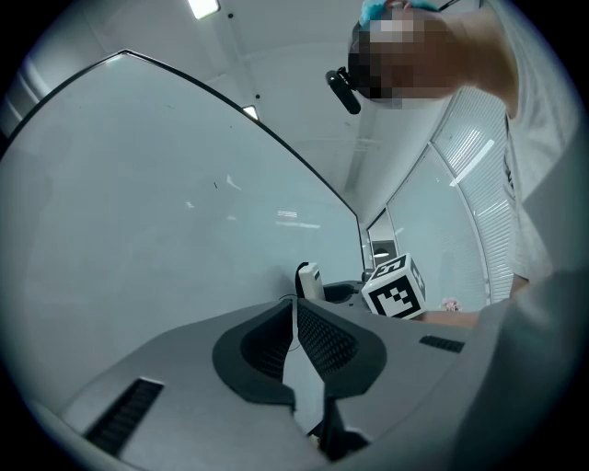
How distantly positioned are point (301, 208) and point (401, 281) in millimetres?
299

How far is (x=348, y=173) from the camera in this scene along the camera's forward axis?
104.99 inches

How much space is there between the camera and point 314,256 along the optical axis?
1.246 ft

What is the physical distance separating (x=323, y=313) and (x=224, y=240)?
0.604ft

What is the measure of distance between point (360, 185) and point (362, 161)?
0.53 m

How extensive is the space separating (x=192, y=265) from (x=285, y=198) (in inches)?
10.01

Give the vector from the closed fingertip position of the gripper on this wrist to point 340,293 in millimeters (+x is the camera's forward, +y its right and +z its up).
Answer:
(150, 84, -66)

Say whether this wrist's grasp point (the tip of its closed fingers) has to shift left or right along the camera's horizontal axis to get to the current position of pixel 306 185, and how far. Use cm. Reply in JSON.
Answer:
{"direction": "right", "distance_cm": 3.0}

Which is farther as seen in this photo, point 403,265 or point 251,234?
point 251,234

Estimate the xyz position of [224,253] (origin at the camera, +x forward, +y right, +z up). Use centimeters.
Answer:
(20.0, -10.8, -2.9)

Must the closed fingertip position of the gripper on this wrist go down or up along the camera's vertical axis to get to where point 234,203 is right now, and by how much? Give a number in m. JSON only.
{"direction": "up", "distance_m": 0.108}

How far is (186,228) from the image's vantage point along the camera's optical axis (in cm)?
16.4

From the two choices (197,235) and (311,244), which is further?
(311,244)

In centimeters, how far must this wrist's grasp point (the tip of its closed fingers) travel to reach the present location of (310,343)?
3.6

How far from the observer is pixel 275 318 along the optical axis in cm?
7.9

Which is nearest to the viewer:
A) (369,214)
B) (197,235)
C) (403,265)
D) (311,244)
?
(403,265)

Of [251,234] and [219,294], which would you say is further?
[251,234]

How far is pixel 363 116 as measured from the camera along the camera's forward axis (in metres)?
1.55

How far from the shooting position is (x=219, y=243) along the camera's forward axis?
198 millimetres

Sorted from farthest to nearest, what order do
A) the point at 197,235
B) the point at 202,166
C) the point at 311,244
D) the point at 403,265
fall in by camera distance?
the point at 311,244 → the point at 202,166 → the point at 197,235 → the point at 403,265

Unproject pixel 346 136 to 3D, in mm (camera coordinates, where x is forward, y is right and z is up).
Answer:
(1913, 848, 1602)

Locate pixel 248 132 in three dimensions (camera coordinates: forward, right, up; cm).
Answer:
(29.2, -11.3, 25.4)

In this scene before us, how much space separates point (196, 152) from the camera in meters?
0.19

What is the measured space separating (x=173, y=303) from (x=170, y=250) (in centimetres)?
6.7

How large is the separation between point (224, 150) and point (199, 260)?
21.3cm

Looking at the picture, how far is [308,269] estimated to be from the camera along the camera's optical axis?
0.765 ft

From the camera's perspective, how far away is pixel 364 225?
2713 millimetres
